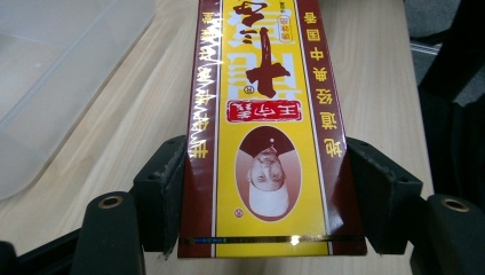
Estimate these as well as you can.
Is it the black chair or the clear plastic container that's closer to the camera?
The nearer one is the clear plastic container.
